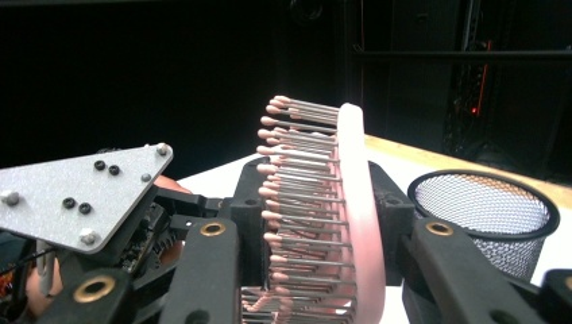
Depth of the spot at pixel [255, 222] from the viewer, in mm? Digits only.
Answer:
75
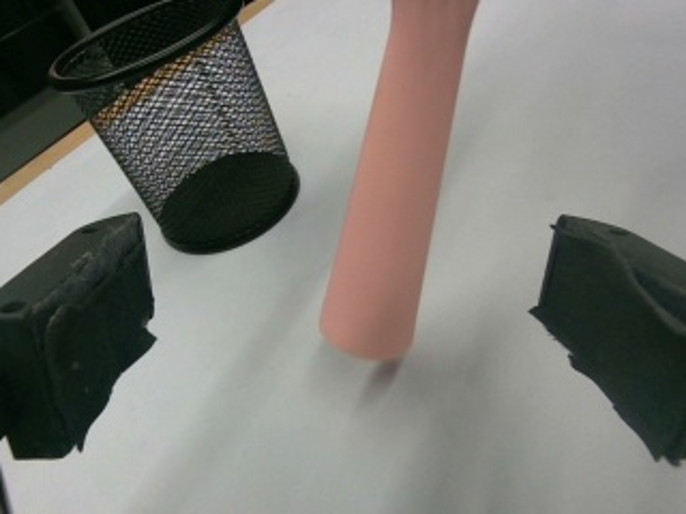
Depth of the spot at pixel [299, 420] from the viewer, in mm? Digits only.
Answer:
160
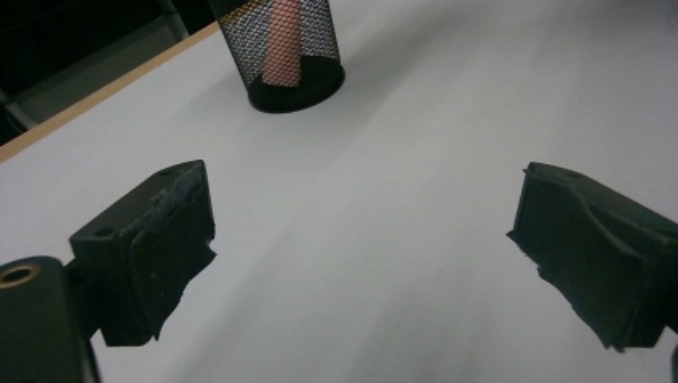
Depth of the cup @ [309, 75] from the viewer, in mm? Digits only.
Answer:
268
